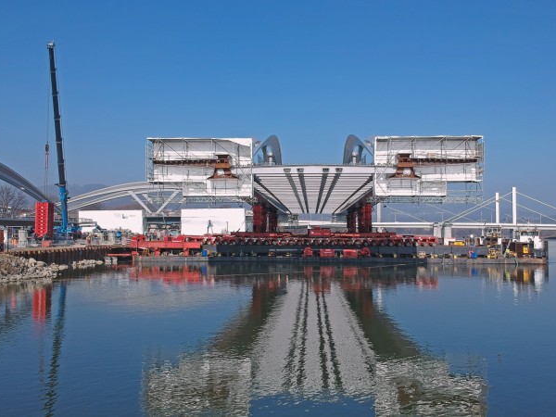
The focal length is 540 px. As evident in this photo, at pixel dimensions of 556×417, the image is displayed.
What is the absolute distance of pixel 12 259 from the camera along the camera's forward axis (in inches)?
1839

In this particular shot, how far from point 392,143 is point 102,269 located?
32895 mm

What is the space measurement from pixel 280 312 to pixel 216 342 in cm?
684

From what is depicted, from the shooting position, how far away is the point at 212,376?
16.4m

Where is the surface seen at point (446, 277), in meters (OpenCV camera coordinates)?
(14.35, 5.89, 45.44)

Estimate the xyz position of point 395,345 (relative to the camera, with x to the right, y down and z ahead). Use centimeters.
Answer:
(451, 526, 2054)

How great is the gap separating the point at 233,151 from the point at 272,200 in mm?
30630

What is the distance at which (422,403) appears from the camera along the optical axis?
1415 centimetres

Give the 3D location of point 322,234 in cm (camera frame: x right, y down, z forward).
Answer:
(508, 298, 6034)

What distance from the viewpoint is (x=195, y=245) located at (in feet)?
200

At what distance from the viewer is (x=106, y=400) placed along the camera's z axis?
14.6 metres

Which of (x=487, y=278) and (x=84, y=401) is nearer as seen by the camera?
(x=84, y=401)

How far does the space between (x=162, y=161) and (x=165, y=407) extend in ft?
82.3

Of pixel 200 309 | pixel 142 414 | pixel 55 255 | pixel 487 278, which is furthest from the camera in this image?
pixel 55 255

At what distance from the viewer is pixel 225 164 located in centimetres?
3734

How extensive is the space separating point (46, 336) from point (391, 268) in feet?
118

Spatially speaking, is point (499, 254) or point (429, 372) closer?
point (429, 372)

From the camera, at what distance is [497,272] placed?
50.3 m

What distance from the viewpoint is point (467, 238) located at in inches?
3086

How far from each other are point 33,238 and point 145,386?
59.3 metres

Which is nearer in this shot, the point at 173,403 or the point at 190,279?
the point at 173,403

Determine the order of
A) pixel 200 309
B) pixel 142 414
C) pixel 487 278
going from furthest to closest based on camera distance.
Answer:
pixel 487 278 → pixel 200 309 → pixel 142 414

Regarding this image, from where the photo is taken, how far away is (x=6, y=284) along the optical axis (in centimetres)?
3946
